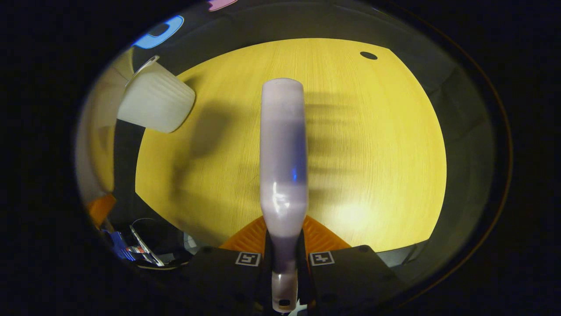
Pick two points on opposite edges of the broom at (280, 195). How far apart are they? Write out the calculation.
Actual span: about 3.4 cm
Endpoints: (260, 196), (307, 195)
Apparent span = sqrt((307 - 260)^2 + (196 - 195)^2) = 47 px
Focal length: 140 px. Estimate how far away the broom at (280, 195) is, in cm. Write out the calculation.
Distance = focal length * actual span / apparent span = 140 * 3.4 / 47 = 10.1 cm
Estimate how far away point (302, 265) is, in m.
0.061
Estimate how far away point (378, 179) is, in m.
0.184
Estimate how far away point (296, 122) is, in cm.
9.7
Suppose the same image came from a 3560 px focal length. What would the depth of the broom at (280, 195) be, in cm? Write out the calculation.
Distance = focal length * actual span / apparent span = 3560 * 3.4 / 47 = 257.5 cm
